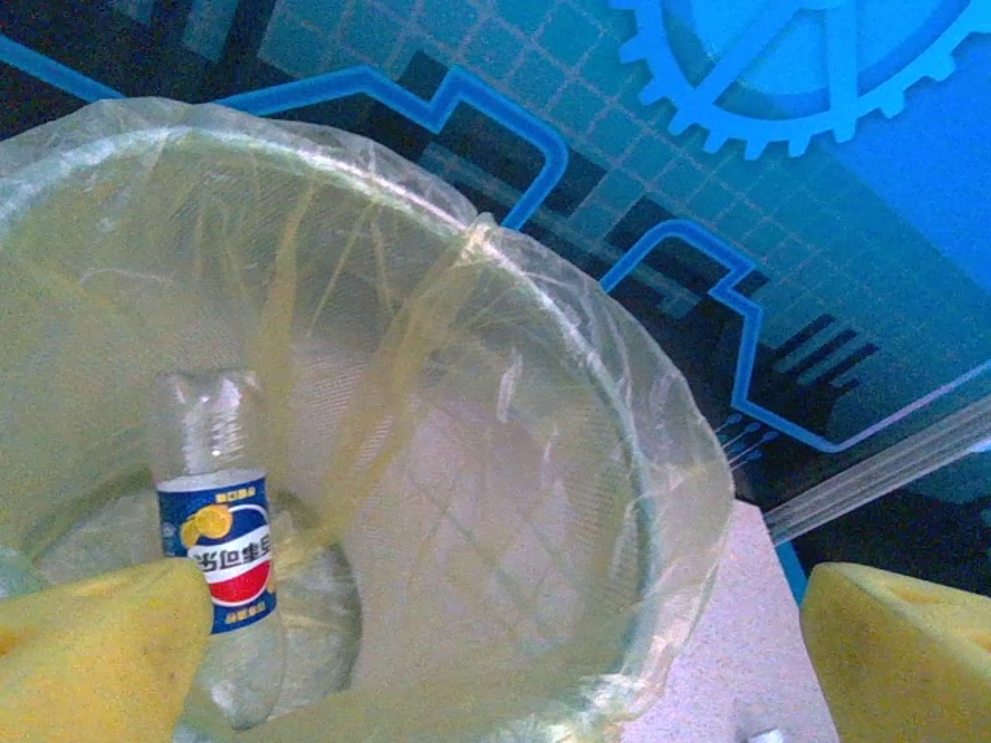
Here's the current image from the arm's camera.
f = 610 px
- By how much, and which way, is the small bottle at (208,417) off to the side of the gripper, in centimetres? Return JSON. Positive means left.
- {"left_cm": 16.0}
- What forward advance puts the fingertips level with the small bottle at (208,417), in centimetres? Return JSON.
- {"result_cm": 20.7}
